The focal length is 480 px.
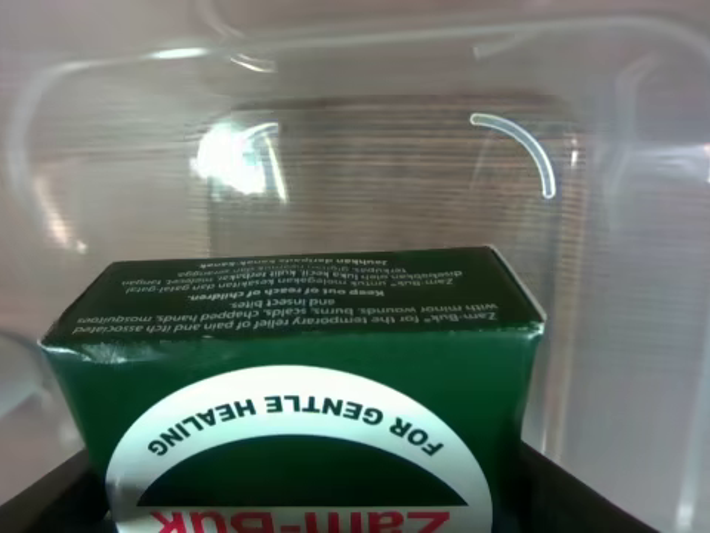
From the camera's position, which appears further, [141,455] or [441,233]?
[441,233]

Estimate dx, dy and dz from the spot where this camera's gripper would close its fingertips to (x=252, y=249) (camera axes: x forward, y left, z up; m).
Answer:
(0.064, 0.027, 0.040)

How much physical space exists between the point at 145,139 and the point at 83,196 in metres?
0.03

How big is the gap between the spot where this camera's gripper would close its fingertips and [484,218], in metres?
0.08

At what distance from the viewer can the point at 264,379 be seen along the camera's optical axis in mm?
61

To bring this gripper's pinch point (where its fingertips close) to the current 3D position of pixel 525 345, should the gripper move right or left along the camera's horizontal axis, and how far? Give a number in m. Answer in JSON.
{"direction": "right", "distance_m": 0.028}

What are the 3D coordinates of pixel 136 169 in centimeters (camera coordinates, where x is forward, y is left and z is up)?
(15.7, 7.4, 3.3)

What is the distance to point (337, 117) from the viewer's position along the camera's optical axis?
14.3cm

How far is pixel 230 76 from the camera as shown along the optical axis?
14.4 cm

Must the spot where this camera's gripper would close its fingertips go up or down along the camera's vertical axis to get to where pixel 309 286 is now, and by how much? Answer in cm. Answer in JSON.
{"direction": "up", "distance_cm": 3.2}

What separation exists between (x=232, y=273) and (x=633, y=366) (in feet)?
0.43

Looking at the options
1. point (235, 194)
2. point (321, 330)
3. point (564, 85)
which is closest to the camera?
point (321, 330)

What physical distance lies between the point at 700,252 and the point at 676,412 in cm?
5.0

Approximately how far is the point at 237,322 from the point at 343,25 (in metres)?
0.11

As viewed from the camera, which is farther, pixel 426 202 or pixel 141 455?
pixel 426 202

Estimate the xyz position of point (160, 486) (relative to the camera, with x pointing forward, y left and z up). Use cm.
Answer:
(6.7, 2.8, -3.2)

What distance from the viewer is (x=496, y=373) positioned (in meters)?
0.06

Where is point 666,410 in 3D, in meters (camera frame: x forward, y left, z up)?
(0.152, -0.094, -0.044)

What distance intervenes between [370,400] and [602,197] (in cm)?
10.7

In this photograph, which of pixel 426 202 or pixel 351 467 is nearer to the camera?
pixel 351 467

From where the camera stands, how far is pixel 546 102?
13.4 cm

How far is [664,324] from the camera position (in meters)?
0.14

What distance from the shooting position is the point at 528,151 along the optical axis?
0.14 metres

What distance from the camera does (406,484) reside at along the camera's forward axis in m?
0.07

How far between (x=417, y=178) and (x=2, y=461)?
221 millimetres

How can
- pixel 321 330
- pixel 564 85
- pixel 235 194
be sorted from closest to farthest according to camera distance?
pixel 321 330 < pixel 564 85 < pixel 235 194

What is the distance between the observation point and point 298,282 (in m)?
0.07
